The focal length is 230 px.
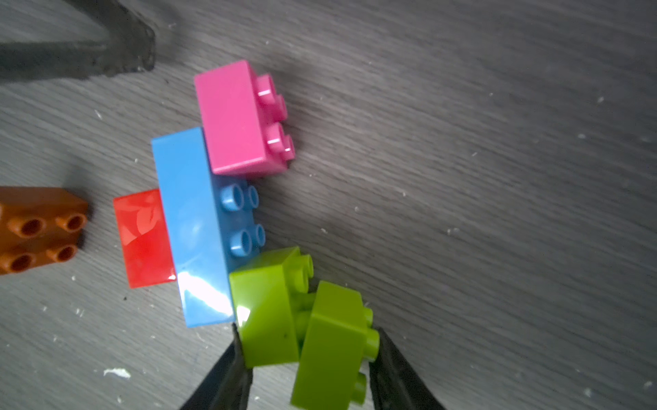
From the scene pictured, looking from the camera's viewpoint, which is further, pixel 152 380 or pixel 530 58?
pixel 152 380

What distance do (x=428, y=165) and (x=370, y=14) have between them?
64mm

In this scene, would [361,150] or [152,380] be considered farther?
[152,380]

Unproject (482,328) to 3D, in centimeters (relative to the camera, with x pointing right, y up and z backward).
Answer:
(6.8, -4.8, -9.6)

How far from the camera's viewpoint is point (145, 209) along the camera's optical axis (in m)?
0.099

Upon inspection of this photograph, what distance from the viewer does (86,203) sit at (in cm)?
11.8

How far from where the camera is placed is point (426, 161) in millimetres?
96

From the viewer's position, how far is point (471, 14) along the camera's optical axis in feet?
0.300

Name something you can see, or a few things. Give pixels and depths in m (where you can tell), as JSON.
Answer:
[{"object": "orange brick", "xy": [39, 230]}, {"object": "longer blue brick", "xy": [191, 227]}, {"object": "pink brick", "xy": [233, 117], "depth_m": 0.076}, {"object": "red brick", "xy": [144, 237], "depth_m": 0.099}]

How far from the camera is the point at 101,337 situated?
0.405 feet

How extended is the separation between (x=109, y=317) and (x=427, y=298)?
16.1 cm

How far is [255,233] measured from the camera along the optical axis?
9.0cm

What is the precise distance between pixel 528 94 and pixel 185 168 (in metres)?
0.131

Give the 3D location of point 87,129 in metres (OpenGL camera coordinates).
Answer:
(-0.120, 0.037, -0.118)

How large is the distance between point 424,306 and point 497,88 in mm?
88

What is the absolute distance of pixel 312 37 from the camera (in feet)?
0.329

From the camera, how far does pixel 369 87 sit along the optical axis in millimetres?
98

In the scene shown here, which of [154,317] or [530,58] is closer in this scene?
[530,58]
